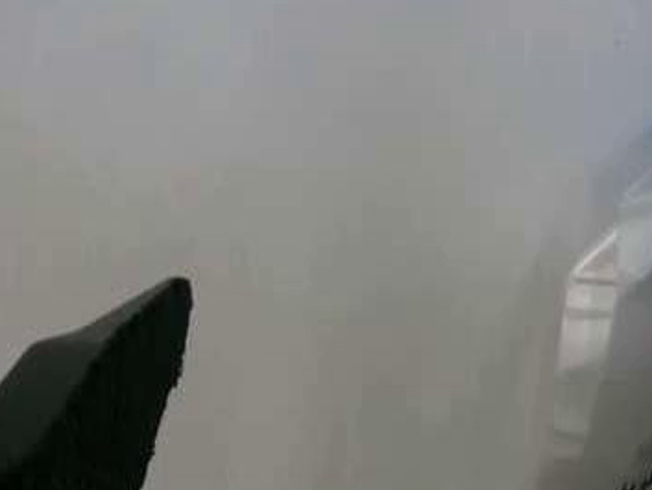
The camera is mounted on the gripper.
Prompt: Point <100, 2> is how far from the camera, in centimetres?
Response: 49.0

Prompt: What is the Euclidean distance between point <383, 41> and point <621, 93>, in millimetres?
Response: 181

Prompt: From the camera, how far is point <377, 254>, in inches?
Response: 19.2

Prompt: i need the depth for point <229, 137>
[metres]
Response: 0.491

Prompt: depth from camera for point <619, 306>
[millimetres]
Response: 417

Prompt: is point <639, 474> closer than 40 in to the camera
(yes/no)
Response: yes

